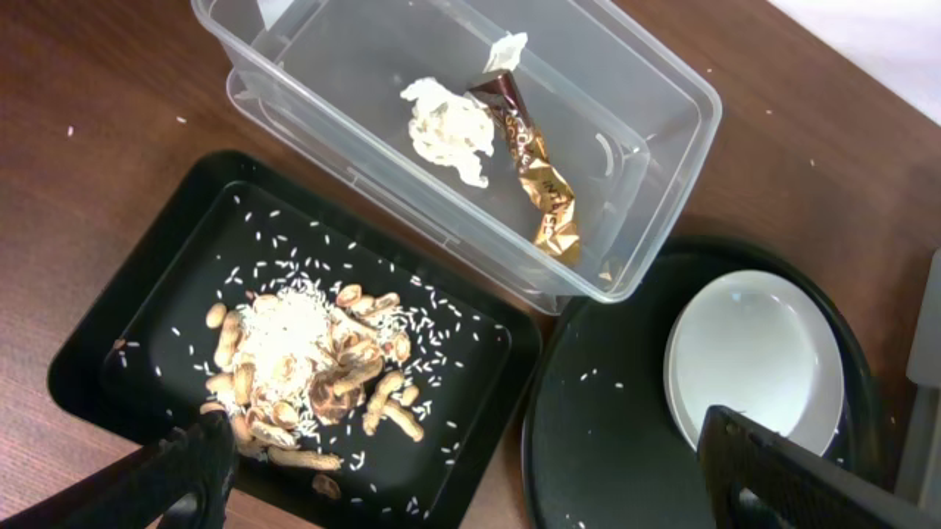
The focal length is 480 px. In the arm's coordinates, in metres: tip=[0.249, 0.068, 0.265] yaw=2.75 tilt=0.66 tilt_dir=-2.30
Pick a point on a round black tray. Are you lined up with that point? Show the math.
Round black tray: pixel (612, 476)
Going straight down, the gripper lands at: (379, 367)
Offset right in the picture ≈ 0.194 m
Offset up in the picture ≈ -0.091 m
Picture right, in the arm's axes = (cos(yaw), sin(yaw)) = (cos(2.75), sin(2.75)) = (-0.924, 0.382)
Picture up, in the arm's axes = (-sin(yaw), cos(yaw)) = (-0.382, -0.924)
Move = offset right * picture right + offset up * picture up = 0.194 * (-0.924, 0.382) + (-0.091) * (-0.382, -0.924) = (-0.144, 0.158) m
Goal = tip + move = (0.249, 0.068) + (-0.144, 0.158) = (0.105, 0.226) m
Distance to move = sqrt((-0.144)^2 + 0.158^2) = 0.214 m
Lined up (within 0.02 m)? 0.214 >= 0.02, so no
